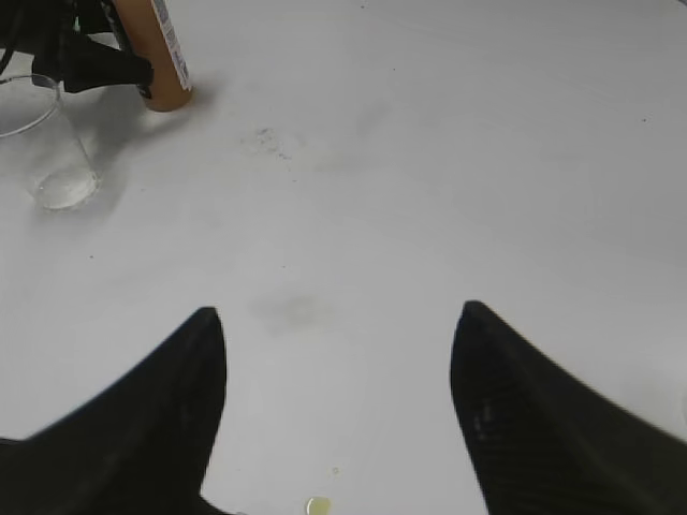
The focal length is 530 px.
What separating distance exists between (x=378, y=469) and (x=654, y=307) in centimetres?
22.2

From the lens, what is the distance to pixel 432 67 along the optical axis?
1.775 feet

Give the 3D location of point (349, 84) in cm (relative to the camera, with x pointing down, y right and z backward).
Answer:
(-15.5, 0.3, -53.1)

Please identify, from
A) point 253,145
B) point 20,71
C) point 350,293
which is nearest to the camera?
point 350,293

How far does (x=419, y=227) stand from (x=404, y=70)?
0.202m

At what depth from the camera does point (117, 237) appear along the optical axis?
1.409 feet

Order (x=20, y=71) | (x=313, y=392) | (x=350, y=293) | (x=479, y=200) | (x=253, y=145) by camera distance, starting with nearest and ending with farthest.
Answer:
(x=313, y=392) → (x=350, y=293) → (x=479, y=200) → (x=253, y=145) → (x=20, y=71)

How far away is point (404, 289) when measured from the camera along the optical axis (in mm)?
387

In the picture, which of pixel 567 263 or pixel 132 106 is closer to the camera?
pixel 567 263

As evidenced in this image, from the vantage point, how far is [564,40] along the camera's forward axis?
55.5 cm

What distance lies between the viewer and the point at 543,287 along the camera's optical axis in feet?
1.258

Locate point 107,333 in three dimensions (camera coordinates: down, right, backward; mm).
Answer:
(68, -170, -378)

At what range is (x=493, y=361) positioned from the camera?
98 mm

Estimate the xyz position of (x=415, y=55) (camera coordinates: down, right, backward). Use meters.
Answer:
(-0.191, 0.073, -0.553)

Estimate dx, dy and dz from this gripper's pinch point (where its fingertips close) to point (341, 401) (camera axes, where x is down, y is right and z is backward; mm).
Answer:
(80, -1, -220)

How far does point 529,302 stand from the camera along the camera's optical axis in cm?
37.7

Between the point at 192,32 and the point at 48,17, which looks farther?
the point at 192,32

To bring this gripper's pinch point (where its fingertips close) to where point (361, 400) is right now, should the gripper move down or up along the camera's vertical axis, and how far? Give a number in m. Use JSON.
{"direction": "down", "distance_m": 0.080}

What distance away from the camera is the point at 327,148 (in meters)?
0.479

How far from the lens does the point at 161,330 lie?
37.7 cm

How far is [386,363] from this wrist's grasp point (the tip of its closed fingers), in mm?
242

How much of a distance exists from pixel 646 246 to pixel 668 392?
0.376 feet

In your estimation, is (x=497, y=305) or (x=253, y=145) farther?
(x=253, y=145)

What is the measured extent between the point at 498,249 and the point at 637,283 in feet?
0.321

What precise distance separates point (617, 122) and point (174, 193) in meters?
0.399

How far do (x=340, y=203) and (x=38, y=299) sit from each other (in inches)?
9.53

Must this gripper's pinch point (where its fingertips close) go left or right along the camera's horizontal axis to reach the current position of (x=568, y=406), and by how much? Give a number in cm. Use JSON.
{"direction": "right", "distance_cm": 3.5}
